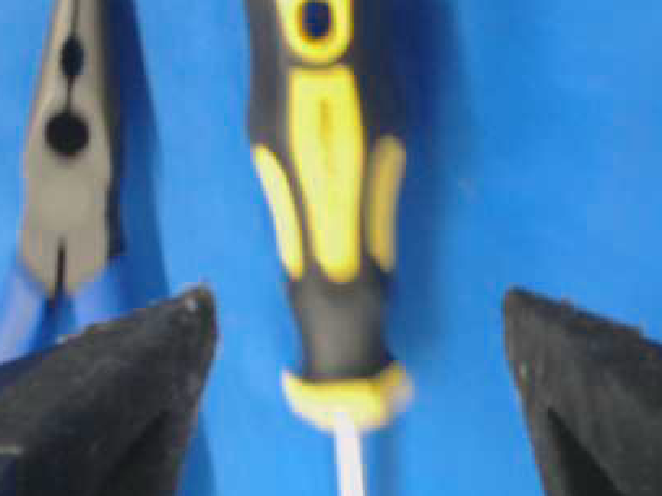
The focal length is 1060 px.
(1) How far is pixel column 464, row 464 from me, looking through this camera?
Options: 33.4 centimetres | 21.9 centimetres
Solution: 21.9 centimetres
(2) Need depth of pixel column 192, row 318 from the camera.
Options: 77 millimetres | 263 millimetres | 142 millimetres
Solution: 142 millimetres
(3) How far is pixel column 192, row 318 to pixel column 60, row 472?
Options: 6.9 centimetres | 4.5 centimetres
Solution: 4.5 centimetres
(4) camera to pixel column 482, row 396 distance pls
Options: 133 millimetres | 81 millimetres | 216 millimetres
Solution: 216 millimetres
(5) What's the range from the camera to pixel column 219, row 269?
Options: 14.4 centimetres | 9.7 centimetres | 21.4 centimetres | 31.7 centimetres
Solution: 21.4 centimetres
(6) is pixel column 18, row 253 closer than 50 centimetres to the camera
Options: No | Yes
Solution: Yes
